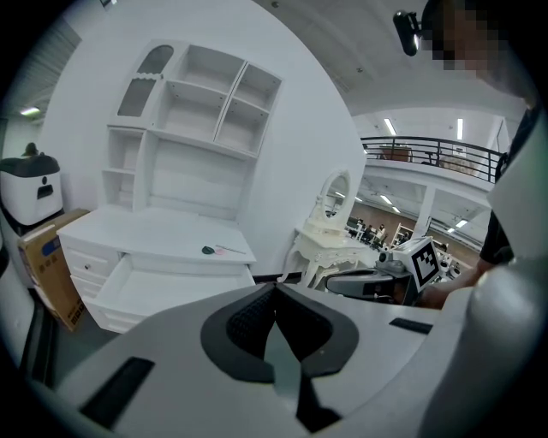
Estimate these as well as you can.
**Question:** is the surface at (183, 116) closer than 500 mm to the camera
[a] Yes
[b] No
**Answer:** [b] No

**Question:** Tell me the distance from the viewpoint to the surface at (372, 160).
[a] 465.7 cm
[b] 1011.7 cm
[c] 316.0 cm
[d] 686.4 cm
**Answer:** [c] 316.0 cm

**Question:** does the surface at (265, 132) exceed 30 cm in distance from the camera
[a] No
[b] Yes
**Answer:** [b] Yes

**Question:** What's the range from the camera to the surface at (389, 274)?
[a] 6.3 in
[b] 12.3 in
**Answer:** [a] 6.3 in

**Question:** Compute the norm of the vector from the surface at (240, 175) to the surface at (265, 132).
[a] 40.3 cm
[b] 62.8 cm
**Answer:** [a] 40.3 cm

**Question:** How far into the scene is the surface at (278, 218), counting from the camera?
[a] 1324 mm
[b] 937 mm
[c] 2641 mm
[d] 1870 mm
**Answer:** [a] 1324 mm

